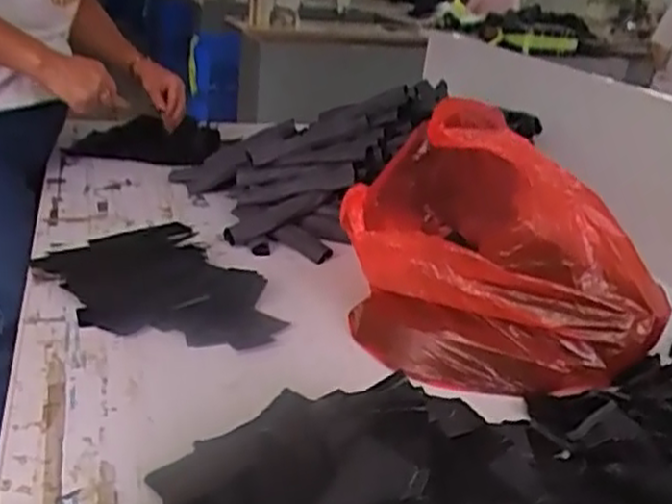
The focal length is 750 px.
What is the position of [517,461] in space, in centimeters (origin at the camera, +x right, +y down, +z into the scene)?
(12.3, 14.2, 51.2)

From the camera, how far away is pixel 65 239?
1.052 m

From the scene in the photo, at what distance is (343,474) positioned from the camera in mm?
496

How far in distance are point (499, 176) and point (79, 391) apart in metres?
0.650

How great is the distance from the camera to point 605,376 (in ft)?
2.512

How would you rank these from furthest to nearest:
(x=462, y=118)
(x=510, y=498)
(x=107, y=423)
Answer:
(x=462, y=118) > (x=107, y=423) > (x=510, y=498)

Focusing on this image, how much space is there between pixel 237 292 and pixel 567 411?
1.352 ft

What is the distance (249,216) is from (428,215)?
278mm

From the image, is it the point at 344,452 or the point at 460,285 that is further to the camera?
the point at 460,285

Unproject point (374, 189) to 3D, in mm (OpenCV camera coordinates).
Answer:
(52, -84, 1019)

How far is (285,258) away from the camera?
3.555ft

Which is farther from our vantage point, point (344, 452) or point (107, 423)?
point (107, 423)

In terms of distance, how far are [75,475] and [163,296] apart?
0.337 meters

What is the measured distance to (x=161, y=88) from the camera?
1510 mm

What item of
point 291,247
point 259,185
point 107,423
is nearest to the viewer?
point 107,423

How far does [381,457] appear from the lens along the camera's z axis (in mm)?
505

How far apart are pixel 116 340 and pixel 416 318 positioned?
327mm

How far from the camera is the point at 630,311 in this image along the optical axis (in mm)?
740

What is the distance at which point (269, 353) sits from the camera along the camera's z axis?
2.696ft

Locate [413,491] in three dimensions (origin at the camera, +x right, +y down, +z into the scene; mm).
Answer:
(50, 154, 486)

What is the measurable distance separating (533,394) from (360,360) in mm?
185

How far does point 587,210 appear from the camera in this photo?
0.796 metres

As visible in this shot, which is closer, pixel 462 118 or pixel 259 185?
pixel 462 118
